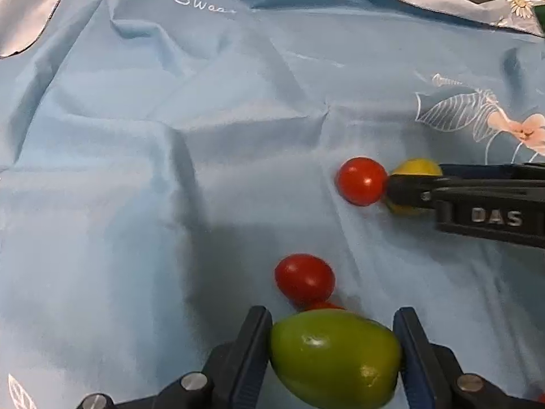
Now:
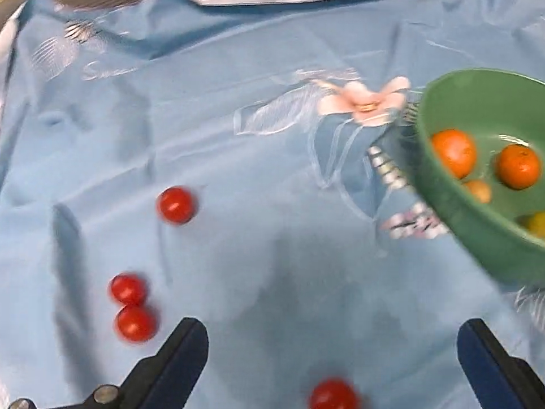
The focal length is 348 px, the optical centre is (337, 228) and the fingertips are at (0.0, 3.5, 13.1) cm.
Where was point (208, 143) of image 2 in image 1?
[381, 120]
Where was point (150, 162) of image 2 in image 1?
[324, 116]
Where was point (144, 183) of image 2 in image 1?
[306, 140]
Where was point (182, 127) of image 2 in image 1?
[339, 90]
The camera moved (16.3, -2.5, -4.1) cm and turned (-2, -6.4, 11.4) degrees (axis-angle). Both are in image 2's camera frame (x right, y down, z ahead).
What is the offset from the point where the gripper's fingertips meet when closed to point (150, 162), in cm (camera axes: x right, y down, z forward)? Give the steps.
In image 1: (324, 116)
Lens distortion: too large to triangulate
Depth by eye: about 26.9 cm
Right of the camera: about -16.3 cm
Down from the camera: about -5.8 cm
Offset = (right, down, depth) - fingertips = (-16.3, -5.8, 26.9) - (0.0, 3.5, 13.1) = (-16.3, -9.3, 13.8) cm
Would the fingertips close on that exact spot? no
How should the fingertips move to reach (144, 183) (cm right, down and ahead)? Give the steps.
In image 1: (306, 140)
Lens distortion: too large to triangulate
Depth by eye: about 27.1 cm
Right of the camera: about -17.0 cm
Down from the camera: about -4.0 cm
Offset = (right, down, depth) - fingertips = (-17.0, -4.0, 27.1) - (0.0, 3.5, 13.1) = (-17.0, -7.5, 14.0) cm
Would the fingertips close on that exact spot? no
